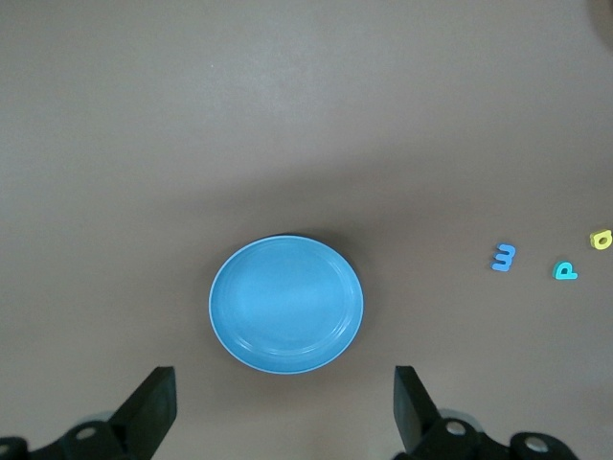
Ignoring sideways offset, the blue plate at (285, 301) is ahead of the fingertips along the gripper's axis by 32.4 cm.
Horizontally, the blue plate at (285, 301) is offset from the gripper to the left.
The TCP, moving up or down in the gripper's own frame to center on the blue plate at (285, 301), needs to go 5.5 cm down.
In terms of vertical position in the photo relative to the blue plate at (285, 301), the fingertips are further down.
